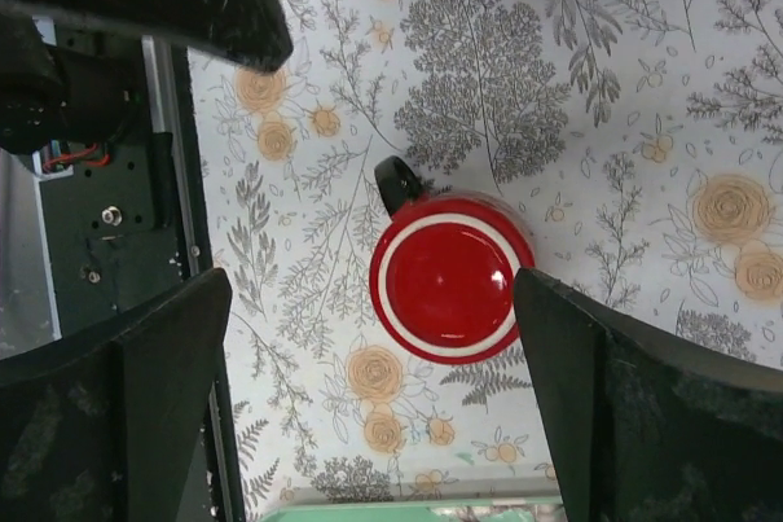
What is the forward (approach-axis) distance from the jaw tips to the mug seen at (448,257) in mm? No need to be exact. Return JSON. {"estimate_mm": 60}
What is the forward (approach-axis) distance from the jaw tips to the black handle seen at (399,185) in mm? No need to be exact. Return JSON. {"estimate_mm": 112}
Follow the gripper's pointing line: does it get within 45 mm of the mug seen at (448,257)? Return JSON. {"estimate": false}
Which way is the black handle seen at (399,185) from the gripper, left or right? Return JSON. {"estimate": "right"}
